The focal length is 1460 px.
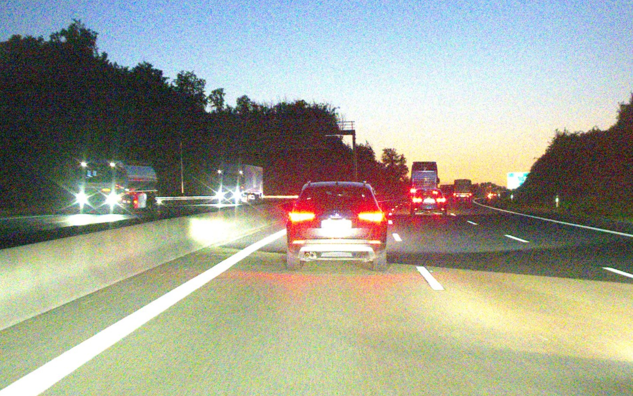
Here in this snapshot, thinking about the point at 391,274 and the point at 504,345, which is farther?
the point at 391,274

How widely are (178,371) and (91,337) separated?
2730 millimetres

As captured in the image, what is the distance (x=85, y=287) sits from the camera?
748 inches

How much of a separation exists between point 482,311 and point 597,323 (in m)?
1.84

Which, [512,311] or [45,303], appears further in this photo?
[512,311]

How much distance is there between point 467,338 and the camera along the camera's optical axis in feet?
48.4

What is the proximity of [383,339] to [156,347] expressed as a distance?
7.77 feet

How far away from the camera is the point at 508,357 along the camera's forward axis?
13134 mm

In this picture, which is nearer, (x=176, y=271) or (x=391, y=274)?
(x=391, y=274)

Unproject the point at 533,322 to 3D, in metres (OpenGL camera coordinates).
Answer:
(2.47, -1.41, -16.52)

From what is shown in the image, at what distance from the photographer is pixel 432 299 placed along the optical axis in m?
19.8

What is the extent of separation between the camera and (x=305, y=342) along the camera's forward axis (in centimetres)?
1433

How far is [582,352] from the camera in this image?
44.5 feet

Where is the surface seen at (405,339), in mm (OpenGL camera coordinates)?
(892, -1415, -14646)

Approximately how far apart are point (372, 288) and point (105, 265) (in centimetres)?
402

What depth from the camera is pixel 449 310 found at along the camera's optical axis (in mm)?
18043

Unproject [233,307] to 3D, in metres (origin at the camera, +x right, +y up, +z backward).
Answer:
(-1.04, -1.35, -18.19)

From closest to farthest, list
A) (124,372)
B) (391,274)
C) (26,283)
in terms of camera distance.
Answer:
(124,372) → (26,283) → (391,274)

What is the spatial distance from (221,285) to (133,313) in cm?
483

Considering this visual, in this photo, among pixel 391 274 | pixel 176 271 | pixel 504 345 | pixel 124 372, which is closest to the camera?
pixel 124 372

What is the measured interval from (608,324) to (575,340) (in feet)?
6.15

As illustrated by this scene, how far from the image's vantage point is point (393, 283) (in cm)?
2298

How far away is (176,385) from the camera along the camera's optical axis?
1107 centimetres
